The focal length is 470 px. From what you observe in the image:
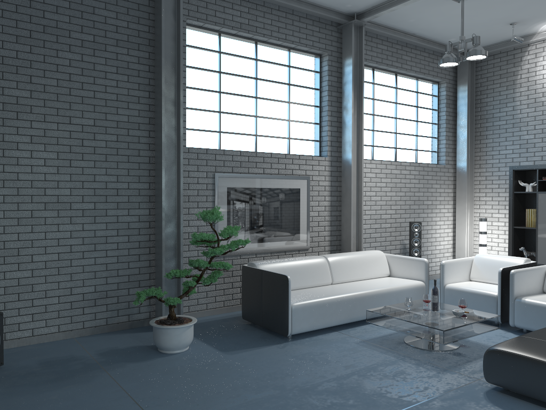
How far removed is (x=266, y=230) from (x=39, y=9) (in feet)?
11.5

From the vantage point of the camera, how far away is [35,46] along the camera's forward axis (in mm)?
4569

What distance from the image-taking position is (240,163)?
5932 millimetres

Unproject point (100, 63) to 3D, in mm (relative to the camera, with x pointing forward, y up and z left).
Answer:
(4922, 1468, 1795)

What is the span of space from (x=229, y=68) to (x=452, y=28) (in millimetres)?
3600

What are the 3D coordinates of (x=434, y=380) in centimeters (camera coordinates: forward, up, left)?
(371, -138, -126)

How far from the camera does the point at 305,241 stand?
21.5ft

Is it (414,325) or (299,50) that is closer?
(414,325)

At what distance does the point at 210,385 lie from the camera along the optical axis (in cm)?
361

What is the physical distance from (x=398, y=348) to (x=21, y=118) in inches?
165

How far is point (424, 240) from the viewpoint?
8.09 meters

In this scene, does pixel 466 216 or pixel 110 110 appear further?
pixel 466 216

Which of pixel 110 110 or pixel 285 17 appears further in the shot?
pixel 285 17

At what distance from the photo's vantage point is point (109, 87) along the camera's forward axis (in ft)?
16.3

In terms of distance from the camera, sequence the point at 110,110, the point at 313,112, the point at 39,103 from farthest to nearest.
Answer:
the point at 313,112, the point at 110,110, the point at 39,103

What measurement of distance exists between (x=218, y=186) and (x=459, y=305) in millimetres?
2986

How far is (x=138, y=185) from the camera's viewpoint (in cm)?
518

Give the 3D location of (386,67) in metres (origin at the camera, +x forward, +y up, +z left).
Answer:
(7.56, 2.19, -1.82)

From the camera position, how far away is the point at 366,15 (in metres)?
6.53

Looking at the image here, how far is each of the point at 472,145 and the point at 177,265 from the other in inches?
230

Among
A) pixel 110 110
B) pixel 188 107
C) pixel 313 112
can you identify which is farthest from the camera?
pixel 313 112

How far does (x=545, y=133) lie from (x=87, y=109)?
6.76 metres

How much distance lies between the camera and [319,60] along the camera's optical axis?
6.86 m
